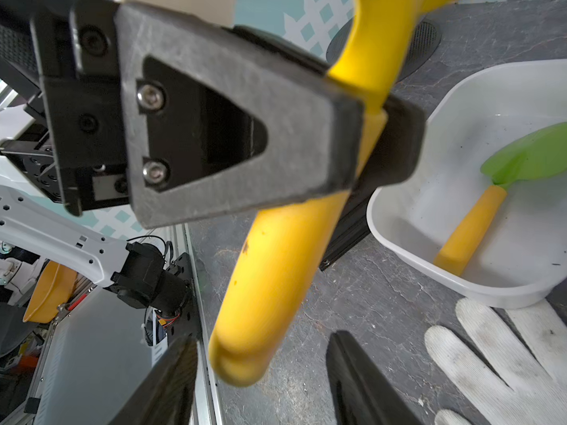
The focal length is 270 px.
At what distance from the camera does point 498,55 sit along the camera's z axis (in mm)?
418

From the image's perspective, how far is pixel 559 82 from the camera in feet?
0.996

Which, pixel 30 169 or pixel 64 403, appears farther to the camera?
pixel 64 403

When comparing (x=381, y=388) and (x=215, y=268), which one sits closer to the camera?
(x=381, y=388)

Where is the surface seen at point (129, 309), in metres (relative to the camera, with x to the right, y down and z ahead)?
(-0.364, 0.211, 0.602)

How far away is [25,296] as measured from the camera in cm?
104.1

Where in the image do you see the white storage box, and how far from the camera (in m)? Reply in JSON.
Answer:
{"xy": [504, 295], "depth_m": 0.219}

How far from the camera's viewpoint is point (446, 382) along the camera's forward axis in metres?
0.261

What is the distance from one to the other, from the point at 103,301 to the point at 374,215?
28.88 inches

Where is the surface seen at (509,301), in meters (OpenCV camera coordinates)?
(0.183, 0.067, 0.236)

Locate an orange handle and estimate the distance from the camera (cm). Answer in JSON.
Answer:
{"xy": [473, 229], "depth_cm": 28.8}

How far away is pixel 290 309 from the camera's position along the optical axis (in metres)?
0.080

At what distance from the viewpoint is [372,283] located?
0.341 metres

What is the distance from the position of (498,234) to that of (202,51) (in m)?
0.344

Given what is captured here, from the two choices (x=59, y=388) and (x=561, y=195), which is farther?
(x=59, y=388)

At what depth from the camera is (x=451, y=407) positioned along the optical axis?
250 millimetres

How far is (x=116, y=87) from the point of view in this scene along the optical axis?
0.089 meters

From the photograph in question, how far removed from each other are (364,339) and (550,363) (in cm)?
14.6

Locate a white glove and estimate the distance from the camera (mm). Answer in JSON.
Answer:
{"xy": [545, 365], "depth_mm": 233}

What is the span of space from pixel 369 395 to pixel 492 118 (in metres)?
0.422
